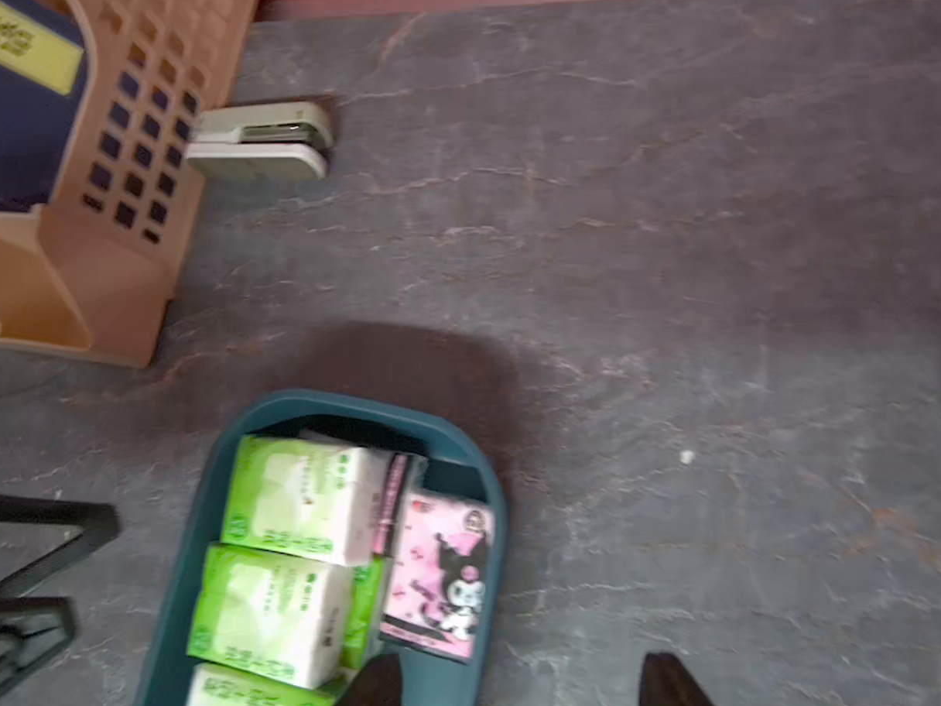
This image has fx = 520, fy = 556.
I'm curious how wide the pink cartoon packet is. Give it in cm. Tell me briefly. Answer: About 4.9 centimetres.
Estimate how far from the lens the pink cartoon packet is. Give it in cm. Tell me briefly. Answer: 27.0 centimetres, roughly.
